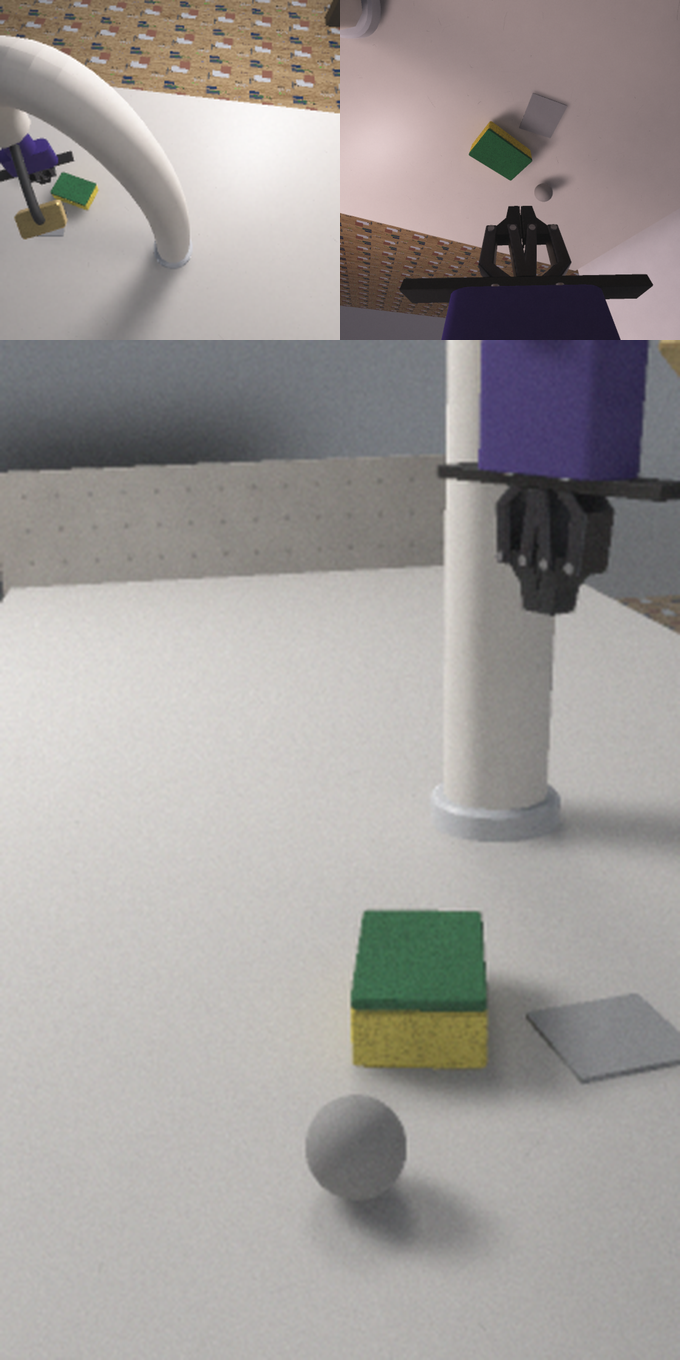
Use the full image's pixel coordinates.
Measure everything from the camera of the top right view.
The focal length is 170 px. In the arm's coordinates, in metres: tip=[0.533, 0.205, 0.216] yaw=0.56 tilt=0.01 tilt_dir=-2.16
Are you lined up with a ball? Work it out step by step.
Ball: pixel (543, 192)
Spot straight below the gripper: (513, 119)
Gap right in the picture ≈ 0.062 m
Gap up in the picture ≈ -0.143 m
Picture right, in the arm's axes = (cos(yaw), sin(yaw)) = (cos(0.56), sin(0.56)) = (0.847, 0.531)
Picture up, in the arm's axes = (-sin(yaw), cos(yaw)) = (-0.531, 0.847)
Move = gap right × picture right + gap up × picture up = 0.062 × (0.847, 0.531) + (-0.143) × (-0.531, 0.847) = (0.128, -0.088) m
Goal = tip + move = (0.533, 0.205) + (0.128, -0.088) = (0.661, 0.117) m
Length of the move = √(0.128² + (-0.088)²) = 0.155 m
Lined up (within 0.02 m)? 0.155 ≥ 0.02, so no
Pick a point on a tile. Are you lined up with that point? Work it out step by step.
Tile: pixel (542, 115)
Spot straight below the gripper: (513, 119)
Gap right in the picture ≈ 0.047 m
Gap up in the picture ≈ 0.008 m
Picture right, in the arm's axes = (cos(yaw), sin(yaw)) = (cos(0.56), sin(0.56)) = (0.847, 0.531)
Picture up, in the arm's axes = (-sin(yaw), cos(yaw)) = (-0.531, 0.847)
Move = gap right × picture right + gap up × picture up = 0.047 × (0.847, 0.531) + 0.008 × (-0.531, 0.847) = (0.036, 0.032) m
Goal = tip + move = (0.533, 0.205) + (0.036, 0.032) = (0.569, 0.237) m
Length of the move = √(0.036² + 0.032²) = 0.048 m
Lined up (within 0.02 m)? 0.048 ≥ 0.02, so no
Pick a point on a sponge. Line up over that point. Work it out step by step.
Sponge: pixel (500, 151)
Spot straight below the gripper: (513, 119)
Gap right in the picture ≈ -0.024 m
Gap up in the picture ≈ -0.042 m
Picture right, in the arm's axes = (cos(yaw), sin(yaw)) = (cos(0.56), sin(0.56)) = (0.847, 0.531)
Picture up, in the arm's axes = (-sin(yaw), cos(yaw)) = (-0.531, 0.847)
Move = gap right × picture right + gap up × picture up = -0.024 × (0.847, 0.531) + (-0.042) × (-0.531, 0.847) = (0.002, -0.048) m
Goal = tip + move = (0.533, 0.205) + (0.002, -0.048) = (0.535, 0.157) m
Length of the move = √(0.002² + (-0.048)²) = 0.048 m
Lined up before moving (within 0.02 m)? 0.048 ≥ 0.02, so no
